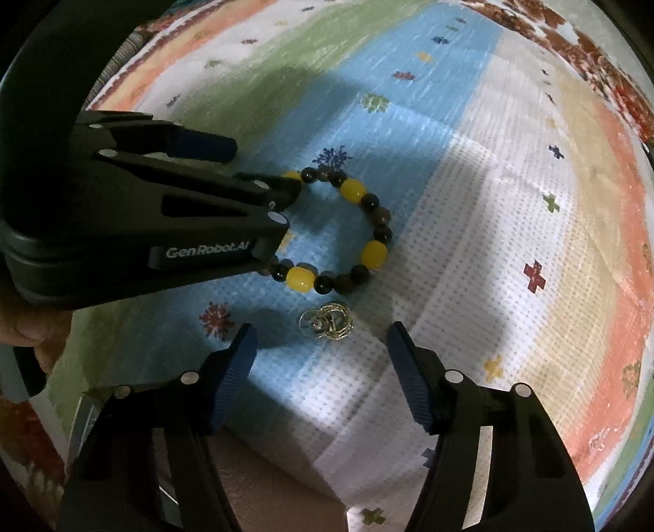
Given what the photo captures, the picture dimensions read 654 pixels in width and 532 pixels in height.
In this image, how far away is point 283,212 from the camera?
5.38 inches

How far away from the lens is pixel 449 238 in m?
0.121

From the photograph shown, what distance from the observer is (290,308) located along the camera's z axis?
124mm

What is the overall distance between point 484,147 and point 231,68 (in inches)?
9.27

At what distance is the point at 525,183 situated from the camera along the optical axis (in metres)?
0.121

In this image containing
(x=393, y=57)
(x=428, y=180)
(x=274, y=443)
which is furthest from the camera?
(x=393, y=57)

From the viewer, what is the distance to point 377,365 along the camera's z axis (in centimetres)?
11.2

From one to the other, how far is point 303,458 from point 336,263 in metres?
0.107

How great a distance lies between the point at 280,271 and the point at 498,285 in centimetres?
11.7

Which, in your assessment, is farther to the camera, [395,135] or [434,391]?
[395,135]

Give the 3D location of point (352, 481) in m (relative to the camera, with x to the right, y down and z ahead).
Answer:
(0.014, 0.115, 0.098)

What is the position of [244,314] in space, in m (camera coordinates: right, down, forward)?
(-0.043, 0.025, 0.125)

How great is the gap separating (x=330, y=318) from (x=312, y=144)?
0.106 meters

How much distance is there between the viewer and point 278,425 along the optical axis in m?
0.111

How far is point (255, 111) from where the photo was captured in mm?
158

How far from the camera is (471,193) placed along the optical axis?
0.124 meters

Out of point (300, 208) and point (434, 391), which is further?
point (300, 208)
